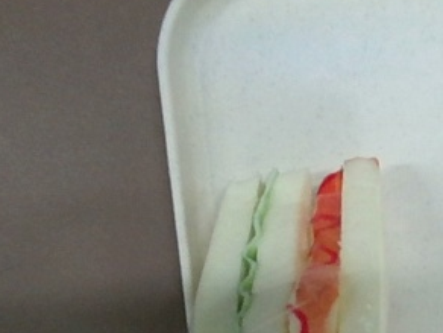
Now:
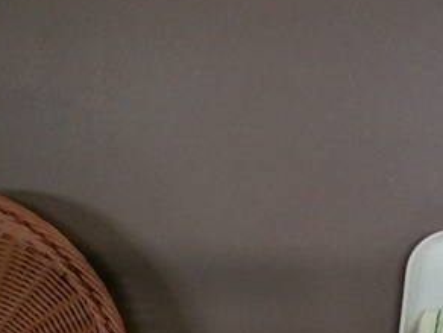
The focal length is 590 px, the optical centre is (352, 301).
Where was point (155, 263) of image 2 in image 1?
out of view
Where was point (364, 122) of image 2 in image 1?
out of view
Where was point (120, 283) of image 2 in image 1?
out of view
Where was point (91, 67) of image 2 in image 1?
out of view
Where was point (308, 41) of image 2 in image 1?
out of view
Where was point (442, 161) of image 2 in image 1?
out of view
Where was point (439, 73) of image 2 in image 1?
out of view
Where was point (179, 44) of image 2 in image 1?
out of view
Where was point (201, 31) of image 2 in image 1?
out of view
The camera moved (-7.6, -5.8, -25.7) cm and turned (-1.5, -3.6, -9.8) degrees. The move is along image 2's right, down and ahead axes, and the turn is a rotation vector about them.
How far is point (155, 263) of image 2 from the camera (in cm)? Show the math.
Same point in image 1: out of view, so can't triangulate
Estimated depth ≈ 47.4 cm
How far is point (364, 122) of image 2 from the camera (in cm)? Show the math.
Same point in image 1: out of view, so can't triangulate
Estimated depth ≈ 43.6 cm
